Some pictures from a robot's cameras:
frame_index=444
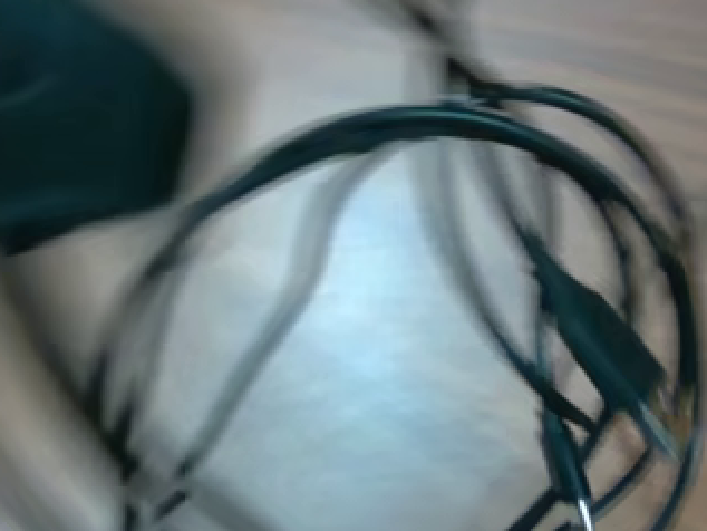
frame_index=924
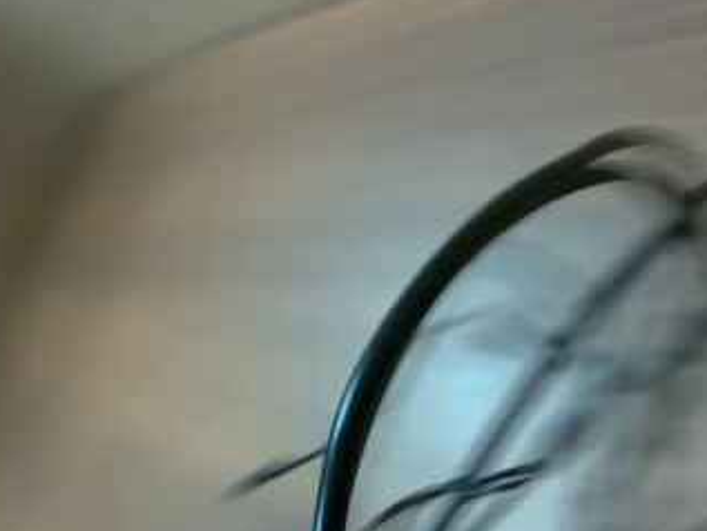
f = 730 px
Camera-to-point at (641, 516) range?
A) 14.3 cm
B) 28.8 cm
B) 28.8 cm
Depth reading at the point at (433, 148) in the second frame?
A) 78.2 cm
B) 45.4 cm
B) 45.4 cm
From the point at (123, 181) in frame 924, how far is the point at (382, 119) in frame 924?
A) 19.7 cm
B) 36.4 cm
B) 36.4 cm
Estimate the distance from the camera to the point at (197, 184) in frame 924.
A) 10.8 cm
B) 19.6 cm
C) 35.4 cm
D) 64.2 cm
D) 64.2 cm
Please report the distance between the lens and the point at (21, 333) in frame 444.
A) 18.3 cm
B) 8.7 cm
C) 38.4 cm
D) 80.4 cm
C) 38.4 cm
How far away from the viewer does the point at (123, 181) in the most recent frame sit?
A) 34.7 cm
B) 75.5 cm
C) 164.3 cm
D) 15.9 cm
B) 75.5 cm
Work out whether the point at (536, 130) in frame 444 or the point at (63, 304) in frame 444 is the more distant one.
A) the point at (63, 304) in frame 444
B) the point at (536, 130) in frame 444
A) the point at (63, 304) in frame 444
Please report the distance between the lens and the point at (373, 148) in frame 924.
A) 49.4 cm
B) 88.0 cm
A) 49.4 cm
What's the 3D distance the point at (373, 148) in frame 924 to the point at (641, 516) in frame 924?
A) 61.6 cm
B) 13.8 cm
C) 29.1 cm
C) 29.1 cm
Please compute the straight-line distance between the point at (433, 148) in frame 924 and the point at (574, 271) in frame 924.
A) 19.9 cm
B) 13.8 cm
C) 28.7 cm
B) 13.8 cm
